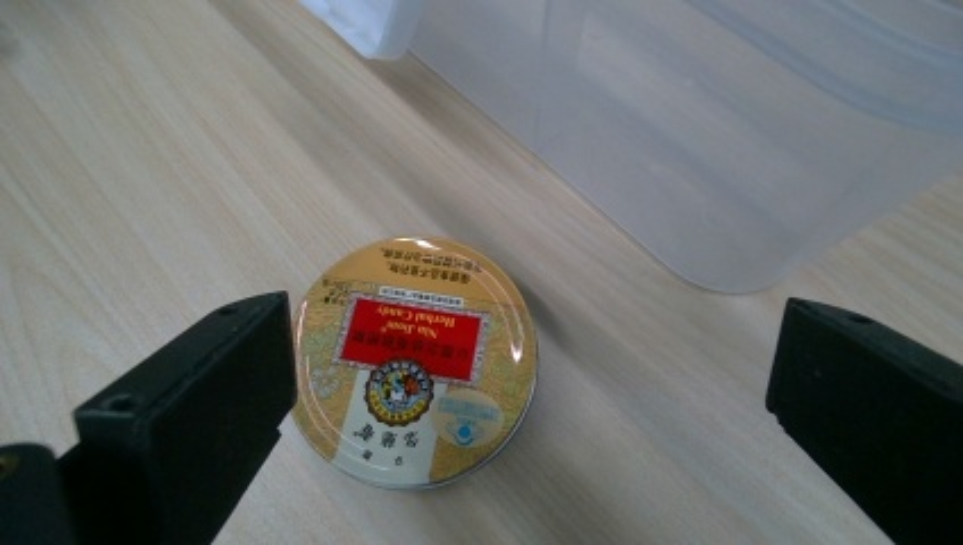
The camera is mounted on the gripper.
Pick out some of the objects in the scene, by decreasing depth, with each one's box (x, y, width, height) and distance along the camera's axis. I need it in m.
clear plastic container: [413, 0, 550, 293], 0.187 m
round gold candy tin: [293, 238, 243, 250], 0.135 m

